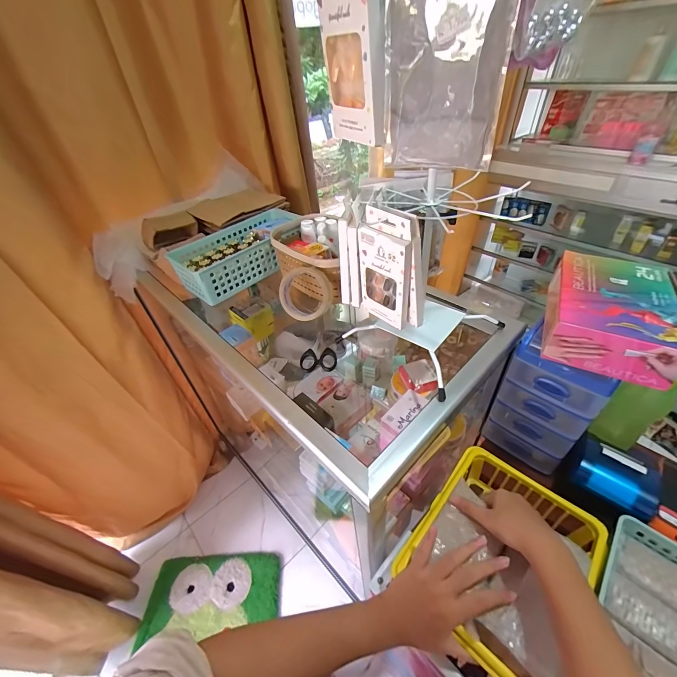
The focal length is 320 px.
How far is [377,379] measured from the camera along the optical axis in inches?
28.49

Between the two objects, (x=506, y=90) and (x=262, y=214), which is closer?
(x=262, y=214)

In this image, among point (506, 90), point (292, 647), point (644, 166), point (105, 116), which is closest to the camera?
point (292, 647)

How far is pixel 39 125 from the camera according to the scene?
0.601 meters

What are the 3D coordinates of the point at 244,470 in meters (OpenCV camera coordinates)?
(-0.429, 0.603, 1.454)

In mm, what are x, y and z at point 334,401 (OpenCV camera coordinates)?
(-7, 134, 676)

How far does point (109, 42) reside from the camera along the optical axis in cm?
63.0

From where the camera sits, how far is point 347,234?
0.393 meters

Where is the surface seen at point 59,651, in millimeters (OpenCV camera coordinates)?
(-758, 849, 861)

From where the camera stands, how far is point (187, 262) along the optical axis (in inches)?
25.15

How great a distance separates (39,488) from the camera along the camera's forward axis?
1076 mm

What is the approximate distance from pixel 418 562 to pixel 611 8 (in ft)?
6.213

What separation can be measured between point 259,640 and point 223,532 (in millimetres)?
1125

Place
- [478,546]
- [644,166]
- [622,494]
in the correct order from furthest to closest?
[644,166], [622,494], [478,546]

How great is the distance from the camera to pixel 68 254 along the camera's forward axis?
0.739 meters

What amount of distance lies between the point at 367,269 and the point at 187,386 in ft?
3.455

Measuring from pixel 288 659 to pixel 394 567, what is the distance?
17.2 centimetres

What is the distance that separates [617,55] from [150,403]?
240.5 centimetres

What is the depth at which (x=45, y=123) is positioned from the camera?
61.4 centimetres

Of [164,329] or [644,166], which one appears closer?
[164,329]

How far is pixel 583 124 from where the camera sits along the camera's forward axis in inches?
59.03

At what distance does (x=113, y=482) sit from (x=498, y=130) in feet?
7.375

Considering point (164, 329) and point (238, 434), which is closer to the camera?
point (164, 329)
